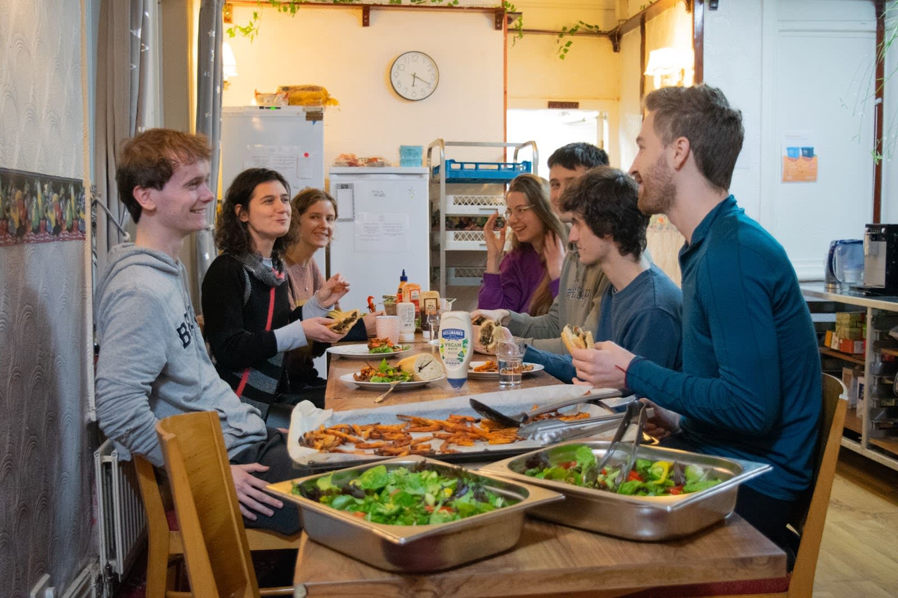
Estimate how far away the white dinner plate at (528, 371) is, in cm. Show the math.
Opposite edges: (467, 370), (543, 370)
Real size ≈ 20.6 cm
Size in the image = 543 − 467 = 76 px
Focal length ≈ 820 px
Depth = focal length × real size / size in the image = 820 × 20.6 / 76 = 222.3 cm
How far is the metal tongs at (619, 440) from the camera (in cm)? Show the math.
Opposite edges: (637, 400), (598, 476)
Real size ≈ 13.0 cm
Size in the image = √((637 − 598)² + (476 − 400)²) = 85 px
Depth = focal length × real size / size in the image = 820 × 13.0 / 85 = 125.4 cm
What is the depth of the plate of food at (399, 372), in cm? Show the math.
Opposite edges: (345, 382), (442, 364)
Real size ≈ 26.2 cm
Size in the image = √((442 − 345)² + (382 − 364)²) = 99 px
Depth = focal length × real size / size in the image = 820 × 26.2 / 99 = 217.0 cm
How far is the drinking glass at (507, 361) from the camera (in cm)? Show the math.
Opposite edges: (507, 336), (513, 387)
Real size ≈ 13.2 cm
Size in the image = √((513 − 507)² + (387 − 336)²) = 51 px
Depth = focal length × real size / size in the image = 820 × 13.2 / 51 = 212.2 cm
